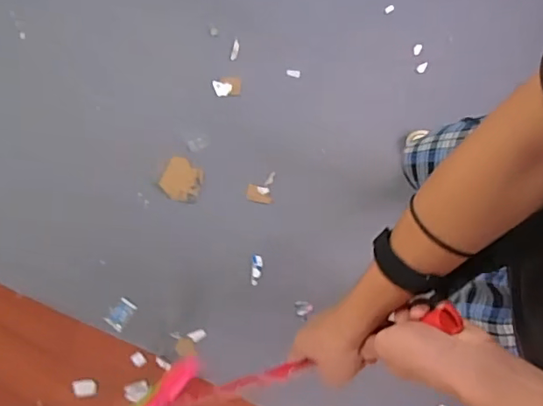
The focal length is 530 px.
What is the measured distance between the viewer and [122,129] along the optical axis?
1547 millimetres

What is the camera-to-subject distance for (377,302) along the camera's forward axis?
1.578 ft

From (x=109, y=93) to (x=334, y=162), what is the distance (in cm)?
70.1

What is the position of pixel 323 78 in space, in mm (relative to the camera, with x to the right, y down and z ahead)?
(164, -392, 1654)

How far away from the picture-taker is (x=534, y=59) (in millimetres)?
1649

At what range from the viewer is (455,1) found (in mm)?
1751

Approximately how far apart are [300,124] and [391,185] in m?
0.33

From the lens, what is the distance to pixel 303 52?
166.9 centimetres

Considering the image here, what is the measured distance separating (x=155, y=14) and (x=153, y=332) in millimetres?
1007

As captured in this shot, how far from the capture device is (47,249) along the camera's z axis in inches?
59.73

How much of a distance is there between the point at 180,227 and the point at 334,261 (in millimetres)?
452

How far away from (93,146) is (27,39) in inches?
16.90

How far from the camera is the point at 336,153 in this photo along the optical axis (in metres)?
1.60

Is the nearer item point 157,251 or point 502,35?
point 157,251

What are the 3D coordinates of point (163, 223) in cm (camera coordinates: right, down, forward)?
(-31.4, 6.0, 152.7)

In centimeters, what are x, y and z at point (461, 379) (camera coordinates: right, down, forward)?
(14.8, 13.7, 41.0)

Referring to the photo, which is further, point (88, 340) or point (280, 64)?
point (280, 64)

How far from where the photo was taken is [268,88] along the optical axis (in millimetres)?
1631

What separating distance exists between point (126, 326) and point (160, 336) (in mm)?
103

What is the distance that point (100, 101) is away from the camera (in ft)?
5.03
